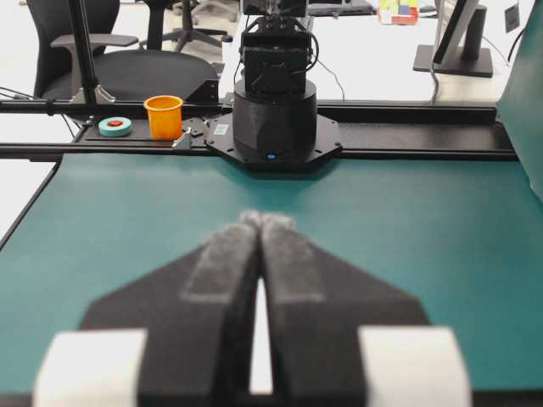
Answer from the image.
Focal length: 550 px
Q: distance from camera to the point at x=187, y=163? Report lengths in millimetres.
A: 801mm
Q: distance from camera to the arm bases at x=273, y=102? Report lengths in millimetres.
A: 747mm
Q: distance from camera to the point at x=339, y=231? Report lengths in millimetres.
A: 664mm
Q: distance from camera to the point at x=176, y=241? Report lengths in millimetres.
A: 638mm
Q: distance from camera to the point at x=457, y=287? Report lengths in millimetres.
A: 582mm
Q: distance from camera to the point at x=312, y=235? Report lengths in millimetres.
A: 657mm
